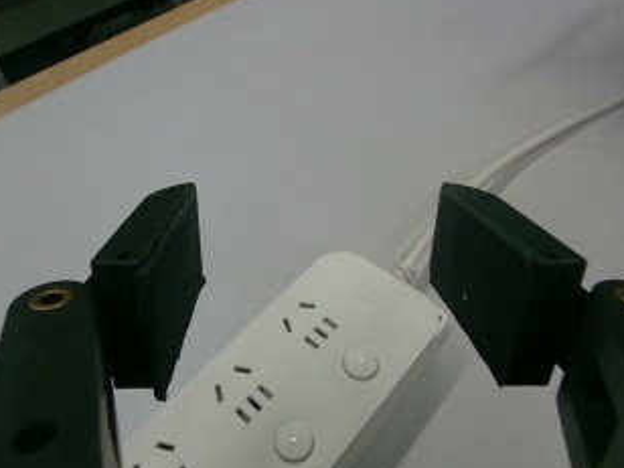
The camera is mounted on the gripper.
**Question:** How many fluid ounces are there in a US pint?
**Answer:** There are 16 US fluid ounces in a US pint.

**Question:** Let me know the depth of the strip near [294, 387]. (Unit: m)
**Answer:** About 0.180 metres.

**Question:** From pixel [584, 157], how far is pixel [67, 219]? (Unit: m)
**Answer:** Looks like 0.359 metres.

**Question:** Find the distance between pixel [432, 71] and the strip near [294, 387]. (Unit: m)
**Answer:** About 0.320 metres apart.

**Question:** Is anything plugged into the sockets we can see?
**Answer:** No, nothing is plugged in

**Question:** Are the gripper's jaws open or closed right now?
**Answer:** The gripper is open, with a wide gap between its jaws.

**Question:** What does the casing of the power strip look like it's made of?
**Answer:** White plastic

